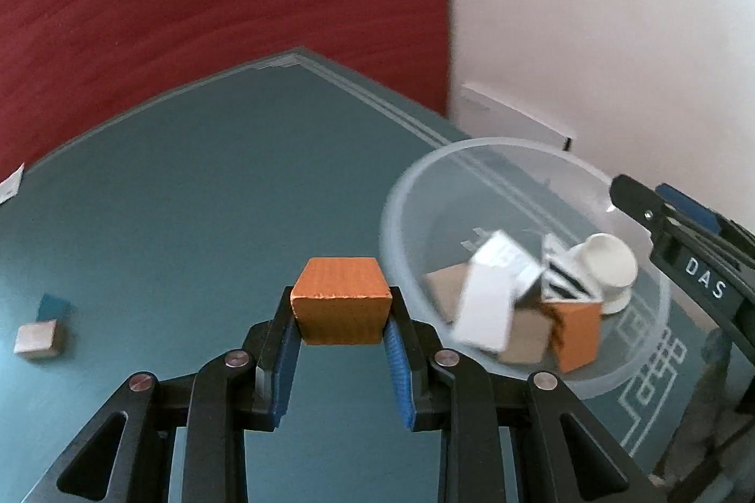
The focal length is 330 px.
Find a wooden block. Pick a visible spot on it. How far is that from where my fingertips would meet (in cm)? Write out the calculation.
Where the fingertips would meet: at (348, 289), depth ≈ 13.1 cm
Wooden block: at (341, 296), depth ≈ 9.7 cm
Forward = object depth - fingertip depth = 9.7 - 13.1 = -3.4 cm
Right of the fingertips ≈ -0.2 cm
Down from the fingertips ≈ -0.7 cm
Distance = √(forward² + right² + down²) = √((-3.4)² + (-0.2)² + (-0.7)²) = 3.5 cm
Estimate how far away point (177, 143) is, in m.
0.373
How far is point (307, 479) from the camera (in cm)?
12.0
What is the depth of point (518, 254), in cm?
17.0
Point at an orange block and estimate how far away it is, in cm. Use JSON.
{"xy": [573, 334], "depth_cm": 13.8}
